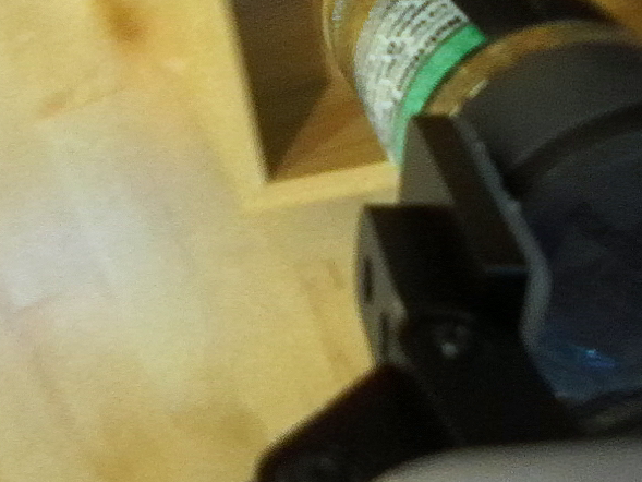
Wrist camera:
What's the as-the-crow-flies distance from the spice jar at (586, 145) to pixel (353, 344) in cm?
approx. 24.2 centimetres
How far does the camera sit from the spice jar at (586, 145) in cm?
approx. 15.0 centimetres
Estimate depth: pixel (170, 338). (in cm)
approx. 36.2 centimetres
So how far away from us is pixel (518, 250) in this picture in cm?
approx. 14.0 centimetres
Pixel (84, 411) vs pixel (564, 109): how much deeper into the scene is the first in cm?
approx. 20.9 centimetres
